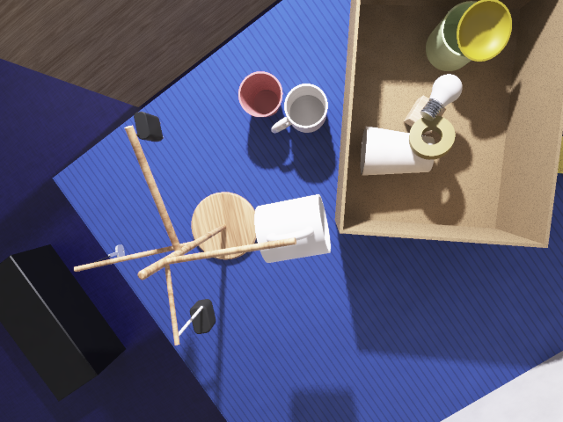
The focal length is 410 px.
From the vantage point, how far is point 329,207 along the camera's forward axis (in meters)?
0.79

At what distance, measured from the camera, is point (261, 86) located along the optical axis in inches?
29.68

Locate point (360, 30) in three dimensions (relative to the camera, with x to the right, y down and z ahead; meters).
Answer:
(0.143, -0.329, 0.748)

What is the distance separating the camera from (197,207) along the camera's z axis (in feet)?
2.61

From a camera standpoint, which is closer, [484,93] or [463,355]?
[484,93]

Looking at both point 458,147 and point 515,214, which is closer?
point 515,214

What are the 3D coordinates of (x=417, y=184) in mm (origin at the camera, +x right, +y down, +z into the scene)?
(253, -50, 766)

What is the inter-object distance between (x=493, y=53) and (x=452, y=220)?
0.960 feet

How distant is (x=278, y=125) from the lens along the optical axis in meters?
0.70

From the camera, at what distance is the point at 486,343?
786mm

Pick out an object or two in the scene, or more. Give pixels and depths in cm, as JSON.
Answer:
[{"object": "cup", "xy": [260, 94], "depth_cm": 77.4}, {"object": "plug", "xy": [203, 316], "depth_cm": 57.9}, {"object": "bulb", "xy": [442, 96], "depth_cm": 64.1}]

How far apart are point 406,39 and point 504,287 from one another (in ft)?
1.62

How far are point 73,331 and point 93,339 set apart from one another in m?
0.10

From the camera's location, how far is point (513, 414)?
28.18 inches

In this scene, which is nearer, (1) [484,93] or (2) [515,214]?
(2) [515,214]

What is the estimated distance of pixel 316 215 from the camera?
49.0 cm

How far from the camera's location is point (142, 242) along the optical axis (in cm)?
82.6

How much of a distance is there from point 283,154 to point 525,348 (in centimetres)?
58.9
